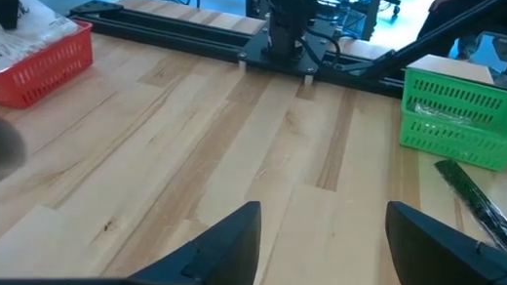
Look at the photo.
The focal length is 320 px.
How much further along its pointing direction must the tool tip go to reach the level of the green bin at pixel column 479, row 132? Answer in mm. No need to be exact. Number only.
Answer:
250
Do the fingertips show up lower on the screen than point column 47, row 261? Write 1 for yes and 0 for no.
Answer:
0
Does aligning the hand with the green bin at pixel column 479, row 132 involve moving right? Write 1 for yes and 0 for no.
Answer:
1
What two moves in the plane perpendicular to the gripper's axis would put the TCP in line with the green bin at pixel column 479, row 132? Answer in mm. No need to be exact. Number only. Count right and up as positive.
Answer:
192, -37
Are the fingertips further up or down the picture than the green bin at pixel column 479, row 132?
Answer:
down
